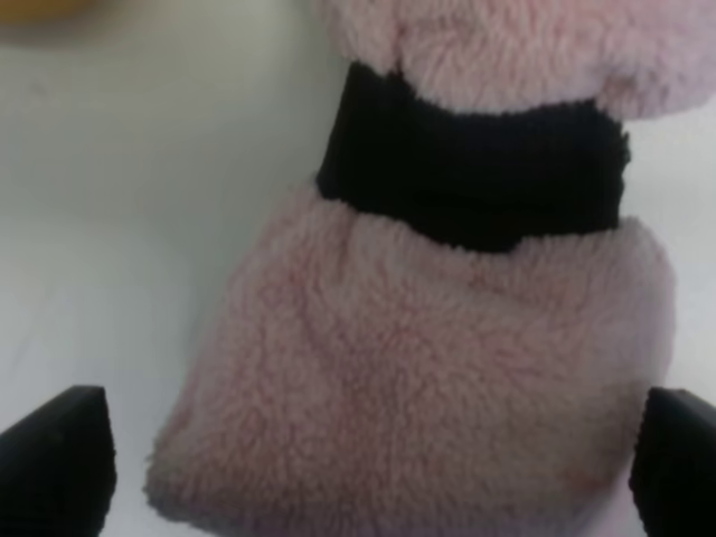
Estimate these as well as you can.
Query: The point at (235,495) from the point at (498,130), distance?
A. 26.8 cm B. 17.5 cm C. 11.5 cm D. 7.5 cm
Result: D.
Query: How far is the point at (262,148) from me, looking through this camera?
A. 30.7 cm B. 18.0 cm C. 52.3 cm
Result: B.
Query: what's the real distance the point at (568,345) to the point at (706,83)
A. 4.7 cm B. 19.5 cm C. 40.0 cm D. 9.5 cm
Result: A.
Query: Length of the straight line joining the point at (105,78) and the point at (262,148)?
A. 8.3 cm B. 2.5 cm C. 15.1 cm D. 4.5 cm
Result: D.
Query: Please tell me the depth of the point at (706,83) as seen from the camera.
A. 17.4 cm B. 10.7 cm
Result: B.
Query: Which of the point at (105,78) and the point at (498,130) is at the greater distance from the camera?
A. the point at (498,130) B. the point at (105,78)
Result: B.
Query: Depth estimate for the point at (568,345), please.
A. 18.7 cm B. 6.9 cm C. 11.4 cm
Result: C.
